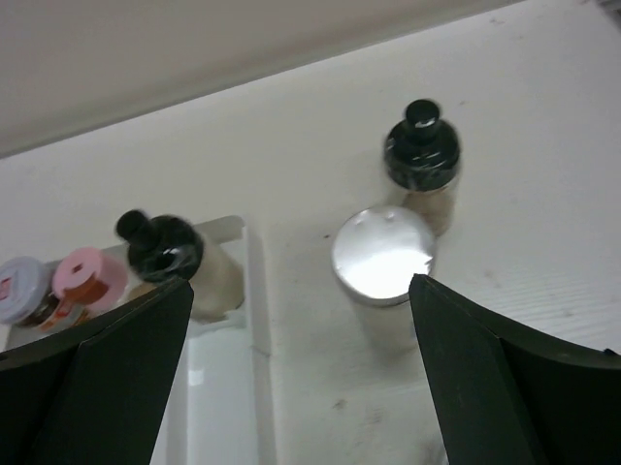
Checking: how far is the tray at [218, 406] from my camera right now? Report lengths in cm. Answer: 34.0 cm
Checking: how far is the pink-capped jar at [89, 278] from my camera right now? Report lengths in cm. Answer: 30.5 cm
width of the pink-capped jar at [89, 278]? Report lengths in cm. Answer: 5.8 cm
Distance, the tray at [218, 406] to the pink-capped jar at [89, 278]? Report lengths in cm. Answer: 15.6 cm
